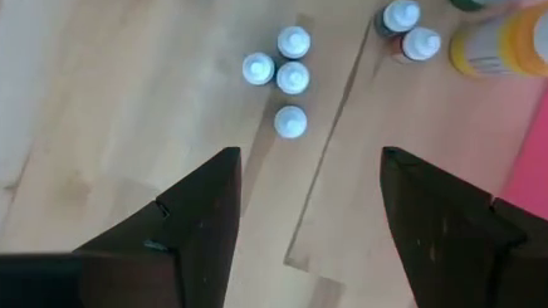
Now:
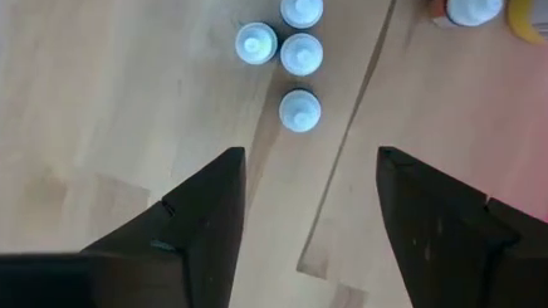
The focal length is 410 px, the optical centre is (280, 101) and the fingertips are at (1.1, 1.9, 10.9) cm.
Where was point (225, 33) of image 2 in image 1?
[233, 60]
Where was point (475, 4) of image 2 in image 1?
[421, 43]
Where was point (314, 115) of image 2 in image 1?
[301, 126]
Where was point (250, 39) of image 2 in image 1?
[255, 63]
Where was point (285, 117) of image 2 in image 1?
[279, 127]
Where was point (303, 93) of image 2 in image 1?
[293, 108]
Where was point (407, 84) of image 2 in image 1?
[375, 105]
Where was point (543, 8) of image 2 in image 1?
[474, 49]
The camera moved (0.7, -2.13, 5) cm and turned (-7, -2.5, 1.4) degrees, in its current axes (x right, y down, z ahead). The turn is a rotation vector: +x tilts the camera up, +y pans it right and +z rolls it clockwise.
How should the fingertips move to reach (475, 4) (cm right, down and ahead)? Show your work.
In image 1: (421, 43)
Lens distortion: small
With the camera's turn undone = (421, 43) rotated by (7, 2.5, -1.4) degrees = (443, -15)
Shift in x = 443 - 475 = -32 px
Pixels from centre = 443 - 280 = 163 px
Depth = (focal length · move right - pixels from centre · move ahead) / shift = (410 · 0.7 - 163 · 5) / (-32) = (287 - 815) / (-32) = -528 / (-32) = 16.5 cm
Right of the camera = (x - centre x) · depth / focal length = (475 - 280) · 16.5 / 410 = 7.8 cm
Down from the camera = (y - centre y) · depth / focal length = (4 - 101) · 16.5 / 410 = -3.9 cm
Offset = (right, down, depth) - fingertips = (7.8, -3.9, 16.5) - (1.1, 1.9, 10.9) = (6.7, -5.8, 5.6) cm
Between the fingers? no
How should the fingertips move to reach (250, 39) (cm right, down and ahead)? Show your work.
In image 1: (255, 63)
Lens distortion: small
With the camera's turn undone = (255, 63) rotated by (7, 2.5, -1.4) degrees = (271, 12)
Shift in y = 12 - 39 = -27 px
Pixels from centre = 12 - 101 = -89 px
Depth = (focal length · move down - pixels from centre · move ahead) / shift = (410 · (-2.13) - (-89) · 5) / (-27) = (-873.3 - (-445)) / (-27) = -428.3 / (-27) = 15.9 cm
Right of the camera = (x - centre x) · depth / focal length = (250 - 280) · 15.9 / 410 = -1.2 cm
Down from the camera = (y - centre y) · depth / focal length = (39 - 101) · 15.9 / 410 = -2.4 cm
Offset = (right, down, depth) - fingertips = (-1.2, -2.4, 15.9) - (1.1, 1.9, 10.9) = (-2.3, -4.3, 5.0) cm
Between the fingers? no
